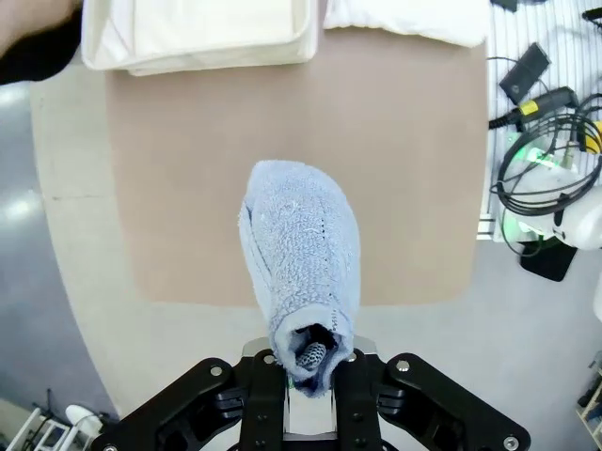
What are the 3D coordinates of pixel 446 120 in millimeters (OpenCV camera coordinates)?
(218, -162, 457)

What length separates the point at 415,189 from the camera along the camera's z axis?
493mm

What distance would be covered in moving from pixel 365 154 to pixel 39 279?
2.037 meters

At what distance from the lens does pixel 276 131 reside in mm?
470

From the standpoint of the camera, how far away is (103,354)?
174.9 cm

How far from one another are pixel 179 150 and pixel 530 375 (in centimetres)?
241.3

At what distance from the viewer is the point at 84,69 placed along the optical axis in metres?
1.214

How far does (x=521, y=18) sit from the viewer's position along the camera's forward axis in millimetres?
508

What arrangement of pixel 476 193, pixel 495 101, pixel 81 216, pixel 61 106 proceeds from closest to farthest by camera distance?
pixel 476 193
pixel 495 101
pixel 61 106
pixel 81 216

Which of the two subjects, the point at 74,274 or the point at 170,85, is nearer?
the point at 170,85

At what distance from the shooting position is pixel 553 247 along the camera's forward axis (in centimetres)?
143.2

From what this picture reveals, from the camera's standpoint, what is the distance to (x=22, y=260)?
157.2cm

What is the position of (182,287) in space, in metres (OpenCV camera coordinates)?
(-0.204, 0.101, 0.562)

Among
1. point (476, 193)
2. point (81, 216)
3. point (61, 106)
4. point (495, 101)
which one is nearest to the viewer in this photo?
point (476, 193)

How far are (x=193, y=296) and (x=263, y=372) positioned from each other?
497mm

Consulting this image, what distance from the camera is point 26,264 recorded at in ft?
5.177

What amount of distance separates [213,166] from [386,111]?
0.265m

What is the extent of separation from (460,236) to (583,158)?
0.446 meters

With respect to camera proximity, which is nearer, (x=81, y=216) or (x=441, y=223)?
(x=441, y=223)

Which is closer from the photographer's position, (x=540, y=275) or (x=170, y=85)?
(x=170, y=85)

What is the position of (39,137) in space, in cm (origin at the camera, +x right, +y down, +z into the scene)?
(-131.5, -46.6, 132.4)

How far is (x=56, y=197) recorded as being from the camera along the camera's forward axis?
1427 millimetres

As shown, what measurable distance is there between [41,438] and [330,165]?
10.053ft
